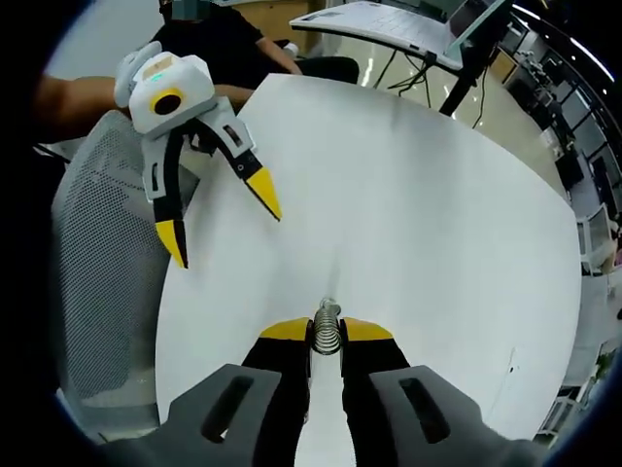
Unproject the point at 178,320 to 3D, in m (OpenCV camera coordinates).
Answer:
(-0.173, 0.109, 0.193)

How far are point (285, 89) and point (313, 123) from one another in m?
0.110

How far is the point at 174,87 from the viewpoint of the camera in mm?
85

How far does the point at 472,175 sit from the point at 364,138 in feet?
0.679

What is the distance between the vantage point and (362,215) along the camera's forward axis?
0.245m

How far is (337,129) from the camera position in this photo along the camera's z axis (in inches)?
11.20

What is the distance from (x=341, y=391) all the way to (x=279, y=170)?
0.282 meters

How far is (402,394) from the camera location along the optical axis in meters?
0.043

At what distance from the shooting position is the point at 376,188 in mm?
257

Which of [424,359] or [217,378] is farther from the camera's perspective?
[424,359]

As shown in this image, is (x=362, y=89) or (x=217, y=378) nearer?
(x=217, y=378)

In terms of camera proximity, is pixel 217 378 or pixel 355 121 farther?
pixel 355 121

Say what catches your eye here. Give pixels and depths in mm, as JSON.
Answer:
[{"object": "spring", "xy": [328, 332], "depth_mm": 106}]

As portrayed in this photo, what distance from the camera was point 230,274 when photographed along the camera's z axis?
21.6 cm

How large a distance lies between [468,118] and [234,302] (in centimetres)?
192.0

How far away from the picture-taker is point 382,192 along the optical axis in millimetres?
256

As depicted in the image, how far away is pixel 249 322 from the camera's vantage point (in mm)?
201

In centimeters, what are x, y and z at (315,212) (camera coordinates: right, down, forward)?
(-0.4, -2.3, 24.3)
